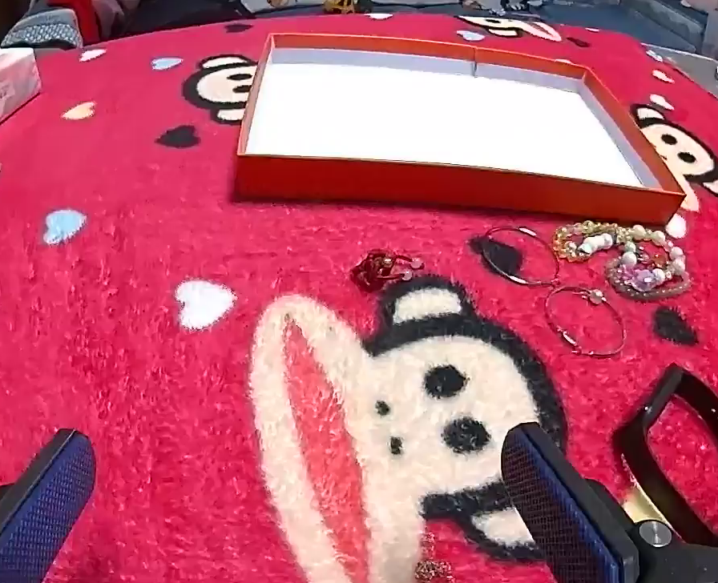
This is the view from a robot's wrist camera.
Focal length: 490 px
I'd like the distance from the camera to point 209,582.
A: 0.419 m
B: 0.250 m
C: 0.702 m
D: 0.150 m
D
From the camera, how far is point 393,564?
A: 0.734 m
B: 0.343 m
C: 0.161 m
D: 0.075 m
C
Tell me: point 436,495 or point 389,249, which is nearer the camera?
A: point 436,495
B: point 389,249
A
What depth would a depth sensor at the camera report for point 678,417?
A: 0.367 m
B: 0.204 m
B
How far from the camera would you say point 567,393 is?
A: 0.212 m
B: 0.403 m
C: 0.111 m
A
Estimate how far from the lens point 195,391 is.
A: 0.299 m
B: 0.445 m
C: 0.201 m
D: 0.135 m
C
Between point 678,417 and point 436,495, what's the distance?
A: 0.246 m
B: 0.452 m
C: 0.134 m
C
